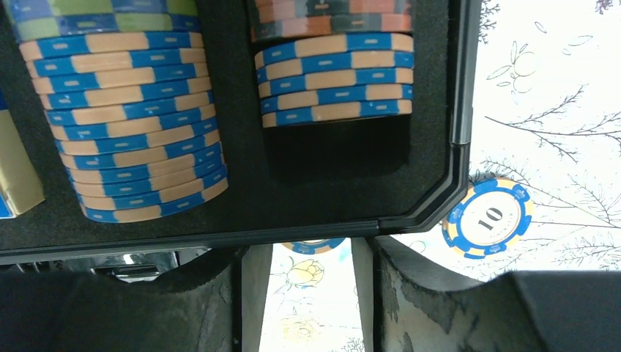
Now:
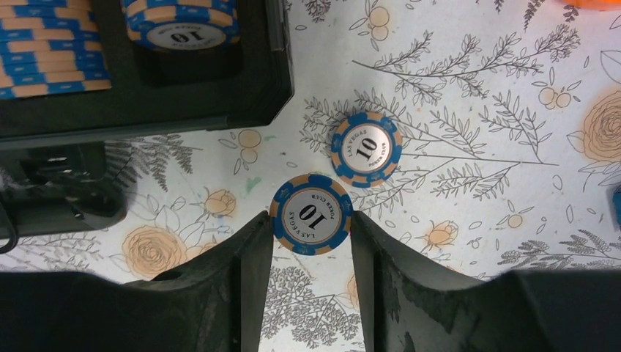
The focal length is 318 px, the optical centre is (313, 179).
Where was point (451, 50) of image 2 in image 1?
[607, 105]
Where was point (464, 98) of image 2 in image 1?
[611, 160]
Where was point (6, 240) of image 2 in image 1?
hidden
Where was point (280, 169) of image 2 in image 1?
hidden
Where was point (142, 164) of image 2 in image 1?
hidden
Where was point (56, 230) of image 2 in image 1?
hidden
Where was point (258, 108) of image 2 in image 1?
[417, 210]
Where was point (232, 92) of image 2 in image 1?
[389, 191]
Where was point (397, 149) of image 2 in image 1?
[525, 220]
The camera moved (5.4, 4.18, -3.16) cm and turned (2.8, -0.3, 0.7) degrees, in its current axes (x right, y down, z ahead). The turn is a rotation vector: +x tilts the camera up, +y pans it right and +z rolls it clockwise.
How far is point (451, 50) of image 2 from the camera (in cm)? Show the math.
Match in image 1: (607, 105)
Lens distortion: small
With the camera's turn undone = (607, 105) rotated by (-2.8, 0.3, -0.7) degrees = (606, 117)
Shift in x = 606 - 451 = 155 px
Pixels from centre = 606 - 313 = 293 px
Depth = (focal length * move right - pixels from centre * move ahead) / shift = (318 * 5.4 - 293 * (-3.16)) / 155 = (1717.2 - (-925.88)) / 155 = 2643.08 / 155 = 17.1 cm
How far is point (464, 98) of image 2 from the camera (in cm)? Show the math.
Match in image 1: (611, 160)
Lens distortion: small
With the camera's turn undone = (611, 160) rotated by (-2.8, 0.3, -0.7) degrees = (613, 172)
Shift in x = 613 - 464 = 149 px
Pixels from centre = 613 - 313 = 300 px
Depth = (focal length * move right - pixels from centre * move ahead) / shift = (318 * 5.4 - 300 * (-3.16)) / 149 = (1717.2 - (-948)) / 149 = 2665.2 / 149 = 17.9 cm
